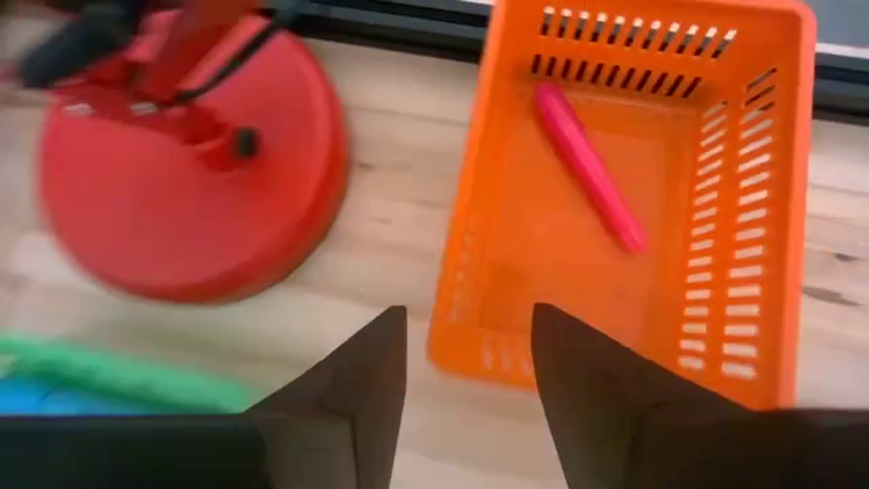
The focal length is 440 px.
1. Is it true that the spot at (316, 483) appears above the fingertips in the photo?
no
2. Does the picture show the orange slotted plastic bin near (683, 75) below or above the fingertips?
above
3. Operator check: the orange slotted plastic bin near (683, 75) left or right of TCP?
right
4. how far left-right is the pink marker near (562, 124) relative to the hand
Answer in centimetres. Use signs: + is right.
5
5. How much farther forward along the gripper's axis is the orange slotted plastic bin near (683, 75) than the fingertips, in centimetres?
11
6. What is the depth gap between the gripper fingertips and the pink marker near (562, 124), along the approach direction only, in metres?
0.12
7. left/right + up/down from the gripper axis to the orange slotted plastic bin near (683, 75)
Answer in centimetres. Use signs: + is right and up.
[10, 6]
